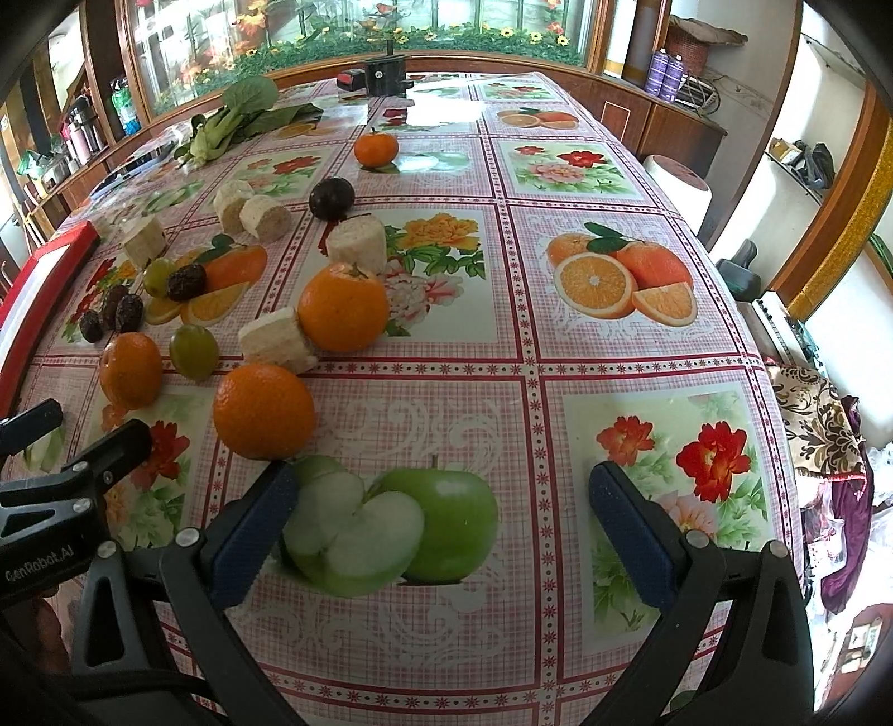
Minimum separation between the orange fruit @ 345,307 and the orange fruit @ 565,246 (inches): 3.5
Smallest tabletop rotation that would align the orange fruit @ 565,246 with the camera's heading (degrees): 56
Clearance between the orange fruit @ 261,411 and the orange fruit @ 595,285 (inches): 4.6
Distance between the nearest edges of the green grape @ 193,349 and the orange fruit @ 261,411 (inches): 1.4
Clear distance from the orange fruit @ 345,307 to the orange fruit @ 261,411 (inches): 0.8
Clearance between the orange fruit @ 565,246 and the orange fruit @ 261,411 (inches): 5.1
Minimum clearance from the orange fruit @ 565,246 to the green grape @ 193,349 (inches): 6.4
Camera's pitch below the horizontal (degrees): 58
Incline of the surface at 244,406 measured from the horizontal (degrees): 22
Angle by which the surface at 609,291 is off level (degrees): 2
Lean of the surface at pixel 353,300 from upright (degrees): 52
